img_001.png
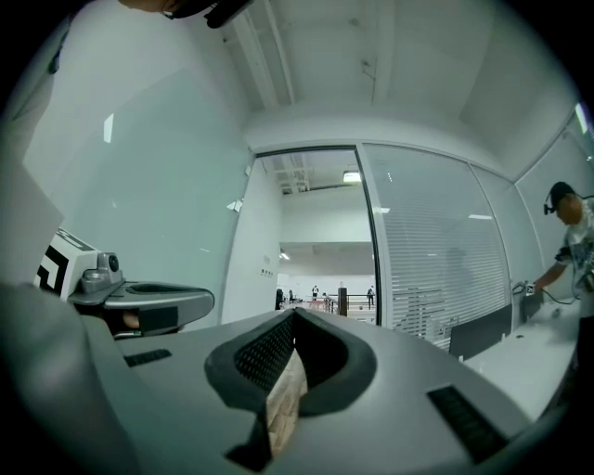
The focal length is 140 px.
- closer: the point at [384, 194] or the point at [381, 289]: the point at [381, 289]
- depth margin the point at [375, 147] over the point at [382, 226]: 24.8cm
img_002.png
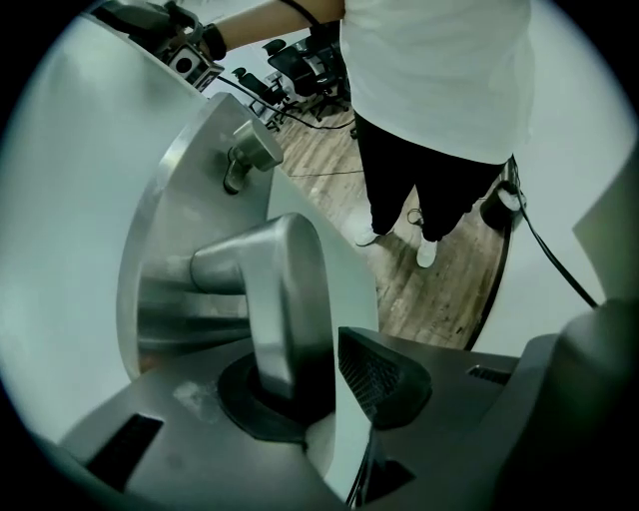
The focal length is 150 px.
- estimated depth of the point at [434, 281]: 82.7cm
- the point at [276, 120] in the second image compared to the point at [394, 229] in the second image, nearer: the point at [394, 229] in the second image
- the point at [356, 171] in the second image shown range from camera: 126.6cm
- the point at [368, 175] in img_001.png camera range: 95.7cm
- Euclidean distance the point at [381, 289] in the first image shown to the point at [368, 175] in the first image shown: 81.4cm
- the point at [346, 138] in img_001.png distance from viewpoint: 109.4cm
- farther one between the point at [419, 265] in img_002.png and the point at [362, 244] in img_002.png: the point at [362, 244] in img_002.png
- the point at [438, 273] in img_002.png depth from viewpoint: 82.5cm
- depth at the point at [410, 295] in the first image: 64.1cm
